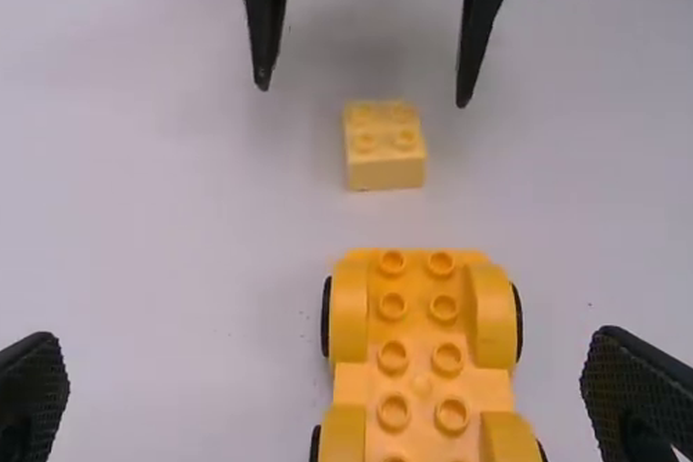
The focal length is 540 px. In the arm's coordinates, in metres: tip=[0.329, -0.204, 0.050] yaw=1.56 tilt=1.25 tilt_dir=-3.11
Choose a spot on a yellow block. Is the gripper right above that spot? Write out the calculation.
Yellow block: pixel (383, 148)
Going straight down, the gripper lands at: (355, 460)
Offset right in the image ~ 0.017 m
Offset up in the image ~ 0.123 m
Image right, in the arm's axes = (cos(yaw), sin(yaw)) = (cos(1.56), sin(1.56)) = (0.011, 1.000)
Image up, in the arm's axes = (-sin(yaw), cos(yaw)) = (-1.000, 0.011)
Move = offset right * image right + offset up * image up = 0.017 * (0.011, 1.000) + 0.123 * (-1.000, 0.011) = (-0.123, 0.018) m
New position = tip + move = (0.329, -0.204) + (-0.123, 0.018) = (0.206, -0.186) m
Length of the move = sqrt((-0.123)**2 + 0.018**2) = 0.124 m
Lined up (within 0.02 m)? 0.124 >= 0.02, so no
